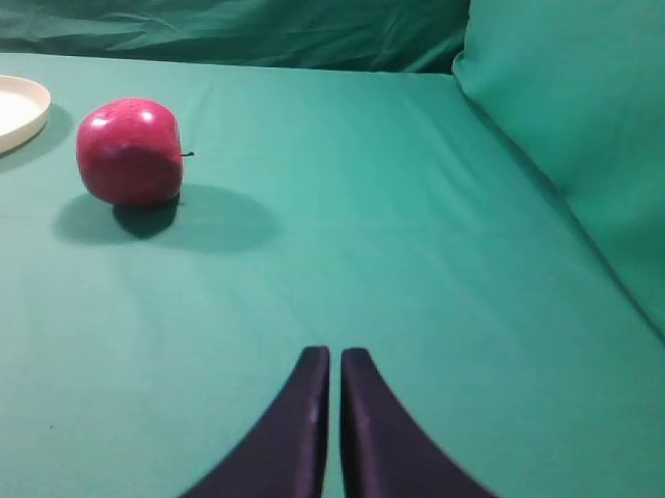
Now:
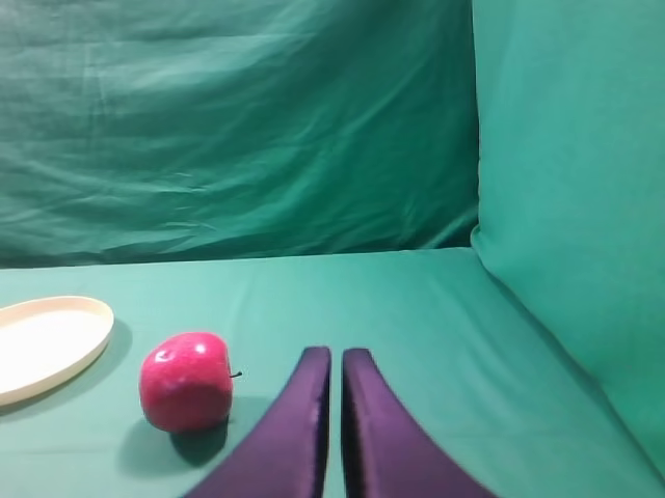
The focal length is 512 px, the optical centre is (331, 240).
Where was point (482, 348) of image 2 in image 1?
[451, 162]
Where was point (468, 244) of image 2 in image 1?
[449, 71]
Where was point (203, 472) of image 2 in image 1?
[147, 244]
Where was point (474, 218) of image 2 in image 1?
[459, 42]
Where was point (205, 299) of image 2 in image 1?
[156, 96]
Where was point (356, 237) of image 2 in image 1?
[330, 53]
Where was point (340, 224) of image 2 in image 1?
[313, 36]
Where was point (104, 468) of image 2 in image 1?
[38, 233]
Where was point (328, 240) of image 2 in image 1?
[298, 54]
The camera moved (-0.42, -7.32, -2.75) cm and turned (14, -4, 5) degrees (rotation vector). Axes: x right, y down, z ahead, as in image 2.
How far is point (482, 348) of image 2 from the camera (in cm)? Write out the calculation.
Same point in image 1: (451, 162)
Lens distortion: small
Without the rotation = (451, 162) rotated by (-14, 4, -5) degrees = (486, 276)
Shift in y = 276 - 348 = -72 px
Pixels from centre = 276 - 240 = 36 px
Depth = (focal length * move down - pixels from centre * move ahead) / shift = (512 * (-7.32) - 36 * (-2.75)) / (-72) = (-3747.84 - (-99)) / (-72) = -3648.84 / (-72) = 50.7 cm
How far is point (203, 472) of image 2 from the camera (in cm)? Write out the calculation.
Same point in image 1: (147, 244)
Lens distortion: small
Without the rotation = (147, 244) rotated by (-14, 4, -5) degrees = (187, 385)
Shift in y = 385 - 472 = -87 px
Pixels from centre = 385 - 240 = 145 px
Depth = (focal length * move down - pixels from centre * move ahead) / shift = (512 * (-7.32) - 145 * (-2.75)) / (-87) = (-3747.84 - (-398.75)) / (-87) = -3349.09 / (-87) = 38.5 cm
